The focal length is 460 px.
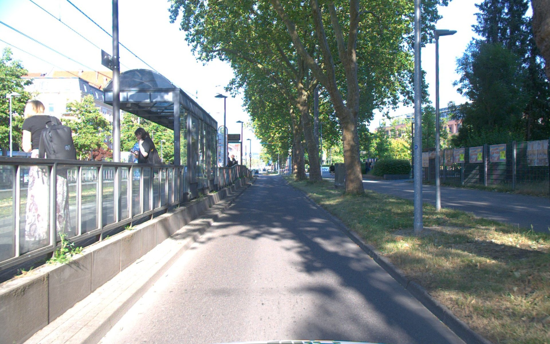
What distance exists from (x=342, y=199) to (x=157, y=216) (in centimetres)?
910

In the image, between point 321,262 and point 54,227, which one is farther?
point 321,262

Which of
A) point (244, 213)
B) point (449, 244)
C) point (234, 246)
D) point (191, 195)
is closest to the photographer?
point (449, 244)

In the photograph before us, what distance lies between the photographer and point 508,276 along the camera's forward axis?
5.19 meters

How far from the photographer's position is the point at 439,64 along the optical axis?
483 inches

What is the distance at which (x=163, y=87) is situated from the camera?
13.9 meters

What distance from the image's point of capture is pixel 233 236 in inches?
393

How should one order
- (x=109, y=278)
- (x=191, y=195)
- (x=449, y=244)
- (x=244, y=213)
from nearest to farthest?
(x=109, y=278) < (x=449, y=244) < (x=191, y=195) < (x=244, y=213)

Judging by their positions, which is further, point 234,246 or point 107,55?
point 234,246

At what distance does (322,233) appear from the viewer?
34.3ft

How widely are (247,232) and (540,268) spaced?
6.35 metres

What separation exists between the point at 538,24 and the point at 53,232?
215 inches

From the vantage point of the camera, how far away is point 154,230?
7.73m

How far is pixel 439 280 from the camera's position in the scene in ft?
18.6

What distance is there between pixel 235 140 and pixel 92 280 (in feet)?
101

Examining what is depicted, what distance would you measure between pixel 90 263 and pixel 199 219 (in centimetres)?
690

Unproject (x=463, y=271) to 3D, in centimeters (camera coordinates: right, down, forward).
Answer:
(228, 121, 573)

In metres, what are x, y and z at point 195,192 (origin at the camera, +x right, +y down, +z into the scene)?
(-2.46, 0.65, 13.56)

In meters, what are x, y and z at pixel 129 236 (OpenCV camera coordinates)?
(-2.05, 0.87, 6.30)

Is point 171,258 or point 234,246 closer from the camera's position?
point 171,258

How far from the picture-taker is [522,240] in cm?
713

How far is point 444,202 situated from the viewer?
14523 millimetres

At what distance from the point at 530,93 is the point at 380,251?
21.4 metres
